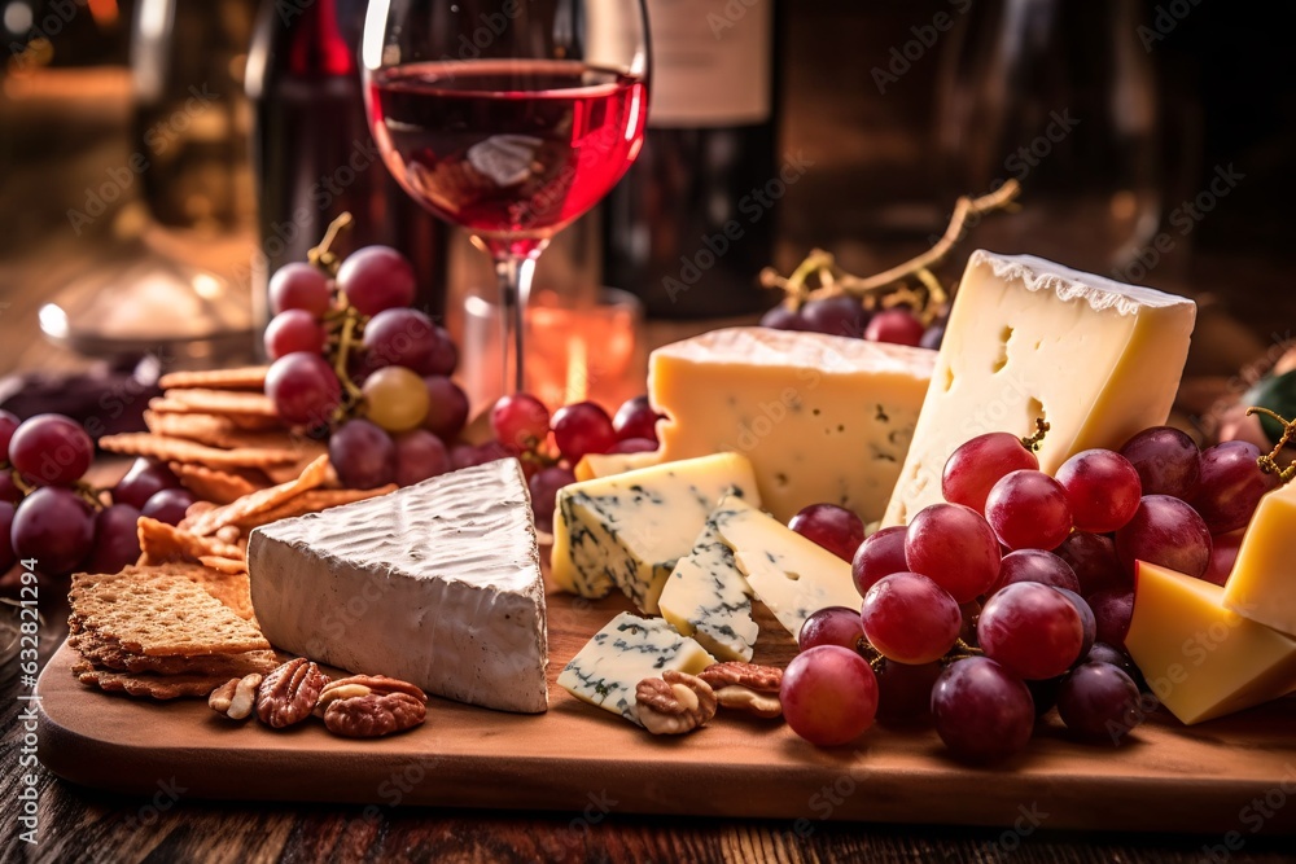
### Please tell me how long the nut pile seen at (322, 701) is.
0.061 meters.

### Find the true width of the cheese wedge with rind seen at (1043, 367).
0.071 meters.

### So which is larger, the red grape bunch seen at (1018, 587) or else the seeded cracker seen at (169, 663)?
The red grape bunch.

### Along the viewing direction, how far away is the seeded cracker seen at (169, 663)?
0.606 meters.

